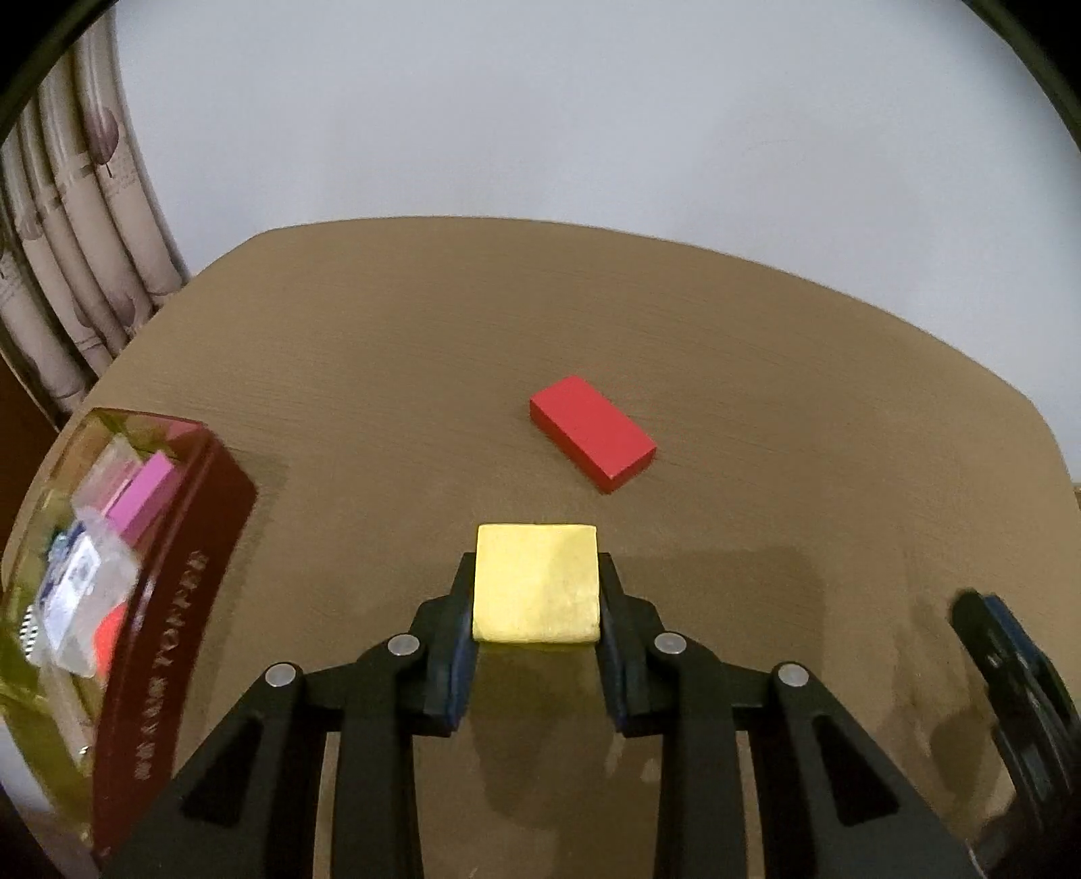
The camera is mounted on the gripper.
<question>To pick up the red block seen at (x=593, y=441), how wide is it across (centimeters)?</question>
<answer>3.5 centimeters</answer>
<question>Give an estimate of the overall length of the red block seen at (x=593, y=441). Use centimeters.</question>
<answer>6.3 centimeters</answer>
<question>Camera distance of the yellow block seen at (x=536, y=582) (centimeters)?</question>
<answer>9.6 centimeters</answer>
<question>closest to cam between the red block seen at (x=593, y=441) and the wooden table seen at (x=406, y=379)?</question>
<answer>the red block</answer>
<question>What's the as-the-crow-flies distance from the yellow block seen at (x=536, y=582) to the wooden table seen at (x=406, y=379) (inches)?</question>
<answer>7.2 inches</answer>
